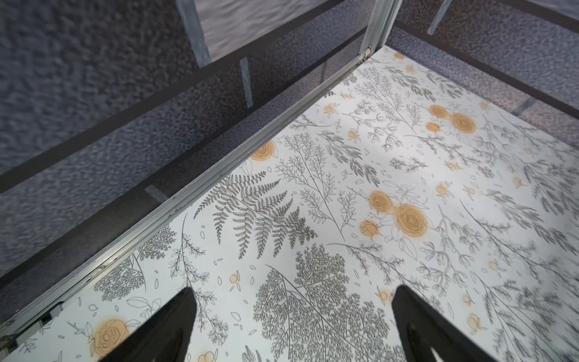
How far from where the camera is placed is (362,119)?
1.053ft

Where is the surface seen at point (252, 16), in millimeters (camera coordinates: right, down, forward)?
(-42, -161, 214)

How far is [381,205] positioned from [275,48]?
0.236 m

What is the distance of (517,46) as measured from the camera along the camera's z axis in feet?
1.038

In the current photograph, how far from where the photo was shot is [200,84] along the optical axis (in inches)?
8.54

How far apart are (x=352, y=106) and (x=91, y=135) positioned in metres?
0.322

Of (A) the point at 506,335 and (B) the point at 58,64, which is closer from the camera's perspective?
(B) the point at 58,64

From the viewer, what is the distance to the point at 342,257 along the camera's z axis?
0.744 ft

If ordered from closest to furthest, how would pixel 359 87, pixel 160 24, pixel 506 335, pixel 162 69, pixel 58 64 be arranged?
pixel 58 64 < pixel 160 24 < pixel 162 69 < pixel 506 335 < pixel 359 87

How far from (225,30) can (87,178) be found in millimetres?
184

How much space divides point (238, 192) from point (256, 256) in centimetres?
7.7

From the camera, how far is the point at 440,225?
249mm

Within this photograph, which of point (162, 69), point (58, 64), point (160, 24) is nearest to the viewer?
point (58, 64)

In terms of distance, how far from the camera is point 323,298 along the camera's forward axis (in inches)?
8.17

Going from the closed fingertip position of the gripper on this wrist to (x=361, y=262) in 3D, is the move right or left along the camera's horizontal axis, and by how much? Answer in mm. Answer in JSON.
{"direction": "right", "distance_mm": 76}

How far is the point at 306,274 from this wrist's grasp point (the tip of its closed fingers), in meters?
0.130

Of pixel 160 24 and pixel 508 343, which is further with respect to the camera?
pixel 508 343

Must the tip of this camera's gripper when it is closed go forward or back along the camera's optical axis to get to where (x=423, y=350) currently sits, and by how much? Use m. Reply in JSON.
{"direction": "back", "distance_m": 0.019}

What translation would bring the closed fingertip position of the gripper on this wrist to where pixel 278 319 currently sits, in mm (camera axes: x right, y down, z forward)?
(-14, 76, 102)

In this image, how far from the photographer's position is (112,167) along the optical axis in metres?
0.199

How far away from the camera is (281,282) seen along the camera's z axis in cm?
21.2

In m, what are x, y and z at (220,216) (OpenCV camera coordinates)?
(-0.084, 0.041, 0.239)

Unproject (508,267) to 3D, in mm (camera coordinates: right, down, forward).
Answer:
(245, 94, 231)

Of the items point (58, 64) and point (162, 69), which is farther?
point (162, 69)

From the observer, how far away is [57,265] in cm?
21.5

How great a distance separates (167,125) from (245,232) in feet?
0.446

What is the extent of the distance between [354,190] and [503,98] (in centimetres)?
34.0
